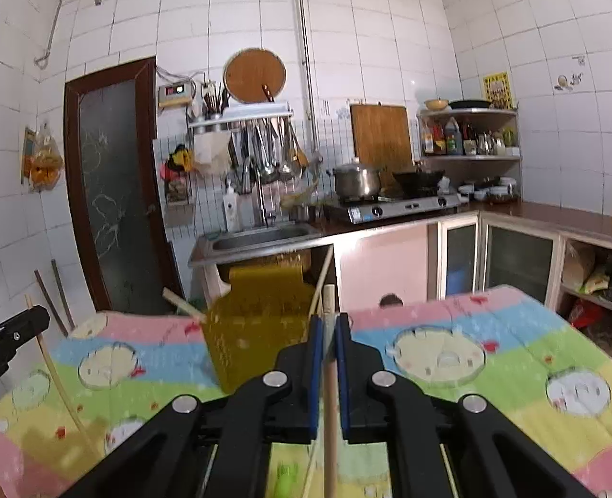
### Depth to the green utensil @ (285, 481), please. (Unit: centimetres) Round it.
I'd say 23 cm.

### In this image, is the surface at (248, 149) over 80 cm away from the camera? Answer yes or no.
Yes.

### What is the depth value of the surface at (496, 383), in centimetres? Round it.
About 30 cm.

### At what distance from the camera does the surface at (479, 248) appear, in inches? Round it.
About 59 in.

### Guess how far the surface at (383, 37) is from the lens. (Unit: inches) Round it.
Somewhere near 66 in.

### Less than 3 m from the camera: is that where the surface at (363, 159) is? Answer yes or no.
Yes.

